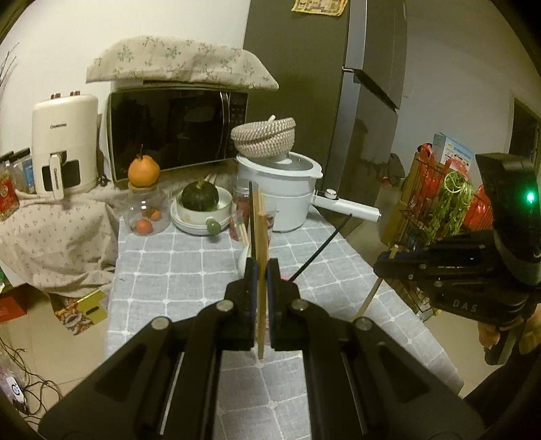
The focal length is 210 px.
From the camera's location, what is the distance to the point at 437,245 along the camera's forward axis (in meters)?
0.15

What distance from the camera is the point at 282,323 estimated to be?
0.07 m

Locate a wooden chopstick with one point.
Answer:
(261,298)

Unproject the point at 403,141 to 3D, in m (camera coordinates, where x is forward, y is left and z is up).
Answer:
(2.152, -1.862, 0.933)

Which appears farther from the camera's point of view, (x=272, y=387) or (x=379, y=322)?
(x=379, y=322)

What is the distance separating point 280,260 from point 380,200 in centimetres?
168.5

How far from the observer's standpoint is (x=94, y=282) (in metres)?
0.46

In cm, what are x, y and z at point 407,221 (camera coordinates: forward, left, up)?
(58.2, -49.7, -2.9)

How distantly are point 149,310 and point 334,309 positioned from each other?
34.5 cm

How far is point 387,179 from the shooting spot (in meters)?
2.29

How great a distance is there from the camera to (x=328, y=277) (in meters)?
0.43

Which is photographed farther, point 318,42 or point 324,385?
point 318,42

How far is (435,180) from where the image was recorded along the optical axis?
44.5 centimetres

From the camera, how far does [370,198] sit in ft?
3.84

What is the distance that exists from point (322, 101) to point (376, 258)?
2.802 ft

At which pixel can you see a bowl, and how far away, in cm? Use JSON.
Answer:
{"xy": [198, 217], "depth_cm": 46.8}

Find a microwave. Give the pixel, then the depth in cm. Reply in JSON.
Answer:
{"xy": [176, 125], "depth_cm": 50.6}

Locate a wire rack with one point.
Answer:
(440, 210)

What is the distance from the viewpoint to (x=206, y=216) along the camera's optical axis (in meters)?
0.47

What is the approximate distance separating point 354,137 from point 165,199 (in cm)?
61.1

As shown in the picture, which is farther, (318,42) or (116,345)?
(318,42)
